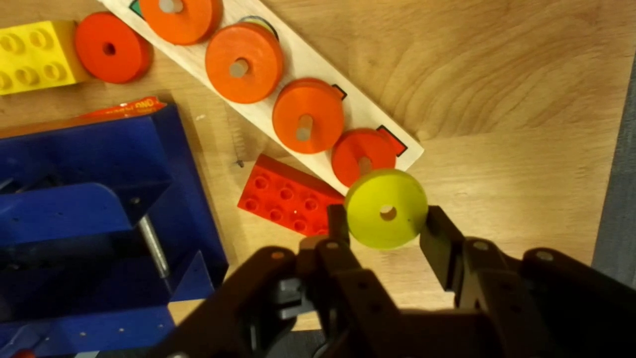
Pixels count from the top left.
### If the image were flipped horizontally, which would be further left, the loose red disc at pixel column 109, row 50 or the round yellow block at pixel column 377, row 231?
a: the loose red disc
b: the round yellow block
b

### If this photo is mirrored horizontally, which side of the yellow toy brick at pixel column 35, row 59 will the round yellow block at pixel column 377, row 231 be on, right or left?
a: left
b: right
a

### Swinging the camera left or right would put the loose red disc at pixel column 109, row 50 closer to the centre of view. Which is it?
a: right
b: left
b

